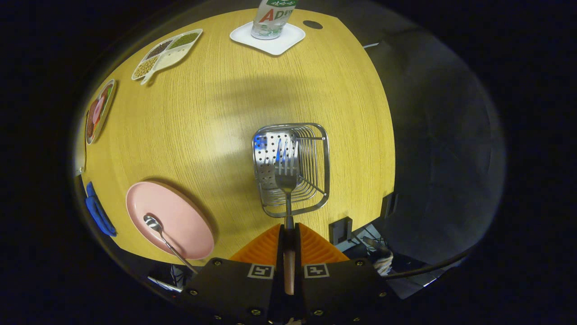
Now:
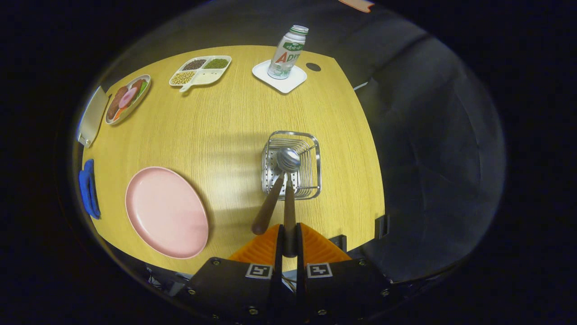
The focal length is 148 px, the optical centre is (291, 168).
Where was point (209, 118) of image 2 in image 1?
[181, 103]
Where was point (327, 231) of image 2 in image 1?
[333, 215]
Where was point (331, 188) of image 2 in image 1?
[339, 168]
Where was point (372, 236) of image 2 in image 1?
[378, 215]
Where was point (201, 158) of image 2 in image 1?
[182, 156]
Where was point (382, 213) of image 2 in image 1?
[391, 190]
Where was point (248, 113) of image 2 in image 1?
[228, 87]
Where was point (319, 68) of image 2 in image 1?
[320, 26]
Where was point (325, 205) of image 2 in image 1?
[332, 188]
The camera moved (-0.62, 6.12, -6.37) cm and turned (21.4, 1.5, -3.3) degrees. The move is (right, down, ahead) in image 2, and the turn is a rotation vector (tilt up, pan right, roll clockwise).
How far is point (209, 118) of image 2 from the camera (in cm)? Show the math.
Same point in image 1: (181, 103)
Lens distortion: too large to triangulate
Depth ≈ 26.5 cm
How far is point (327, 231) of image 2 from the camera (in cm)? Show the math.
Same point in image 1: (333, 215)
Lens distortion: too large to triangulate
Depth ≈ 29.8 cm
